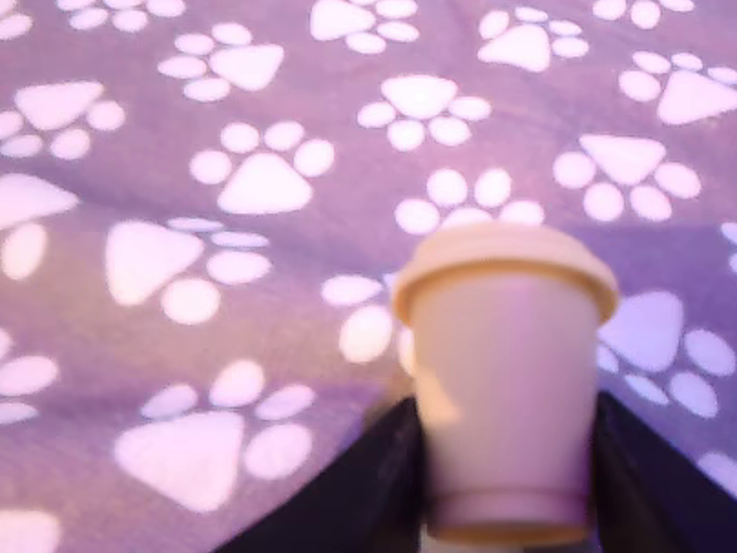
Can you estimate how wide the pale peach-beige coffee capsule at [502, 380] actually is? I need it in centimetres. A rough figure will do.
about 3 centimetres
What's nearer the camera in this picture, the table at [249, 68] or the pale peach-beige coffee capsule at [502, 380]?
the pale peach-beige coffee capsule
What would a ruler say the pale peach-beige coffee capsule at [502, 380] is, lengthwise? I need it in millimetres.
about 44 millimetres
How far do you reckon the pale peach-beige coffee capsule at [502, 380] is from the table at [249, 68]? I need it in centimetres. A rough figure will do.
about 14 centimetres
